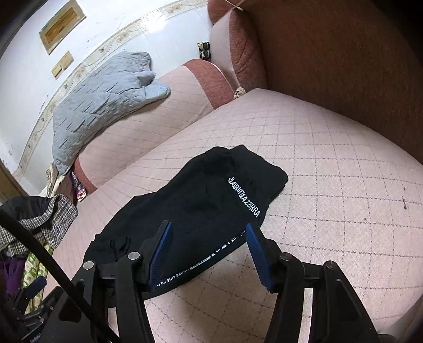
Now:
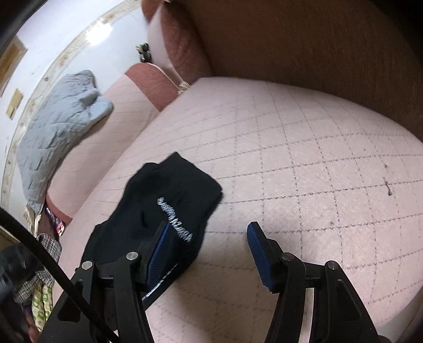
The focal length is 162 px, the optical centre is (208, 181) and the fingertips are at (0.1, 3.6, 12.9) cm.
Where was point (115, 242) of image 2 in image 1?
[161, 214]
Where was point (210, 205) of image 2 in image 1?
[276, 192]
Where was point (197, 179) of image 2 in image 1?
[266, 169]
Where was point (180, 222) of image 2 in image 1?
[249, 200]
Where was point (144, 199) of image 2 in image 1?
[208, 177]
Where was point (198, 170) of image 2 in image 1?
[267, 163]
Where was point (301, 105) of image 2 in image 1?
[348, 132]
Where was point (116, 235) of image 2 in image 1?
[164, 207]
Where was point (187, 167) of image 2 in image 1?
[255, 158]
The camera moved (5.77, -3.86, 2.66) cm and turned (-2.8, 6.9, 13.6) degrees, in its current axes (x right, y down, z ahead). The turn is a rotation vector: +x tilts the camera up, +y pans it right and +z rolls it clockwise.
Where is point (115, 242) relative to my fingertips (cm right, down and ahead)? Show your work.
Match in image 1: (161, 214)
Lens distortion: too large to triangulate
Estimated depth ≈ 21.4 cm
Right of the camera ≈ -14.9 cm
Down from the camera ≈ 9.9 cm
Offset = (right, down, depth) − fingertips = (-14.9, 9.9, 21.4) − (0.1, 3.6, 12.9) = (-15.0, 6.3, 8.5) cm
Between the fingers? no
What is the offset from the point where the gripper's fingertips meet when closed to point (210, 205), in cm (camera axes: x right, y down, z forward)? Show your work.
Match in image 1: (276, 192)
Lens distortion: too large to triangulate
Estimated depth ≈ 16.4 cm
Right of the camera = (x − centre x) × depth / focal length = (210 − 208) × 16.4 / 162 = 0.2 cm
Down from the camera = (y − centre y) × depth / focal length = (205 − 181) × 16.4 / 162 = 2.4 cm
Offset = (right, down, depth) − fingertips = (0.2, 2.4, 16.4) − (0.1, 3.6, 12.9) = (0.1, -1.2, 3.5) cm
Between the fingers? no
